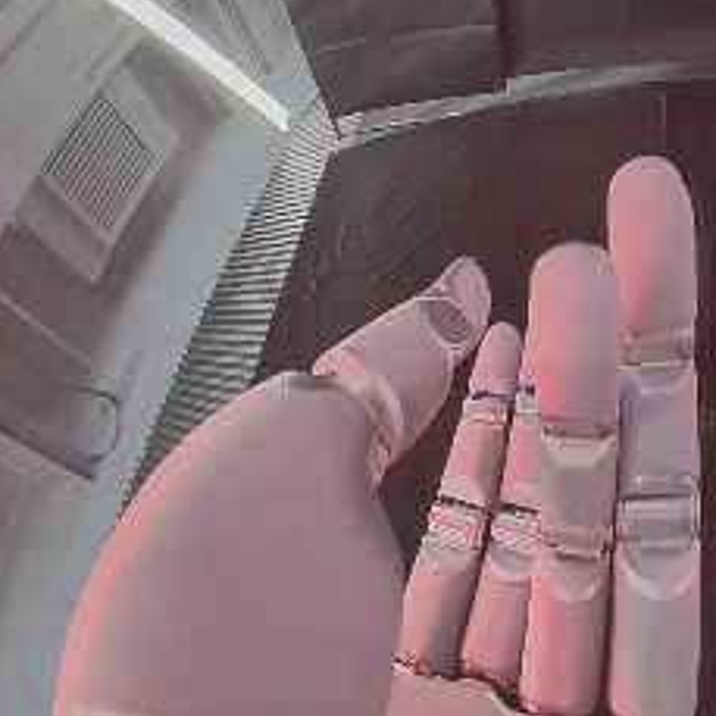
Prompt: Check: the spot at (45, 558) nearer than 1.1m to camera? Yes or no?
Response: No.

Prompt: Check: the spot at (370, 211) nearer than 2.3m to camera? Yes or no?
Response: Yes.

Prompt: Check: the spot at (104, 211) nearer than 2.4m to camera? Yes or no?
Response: Yes.

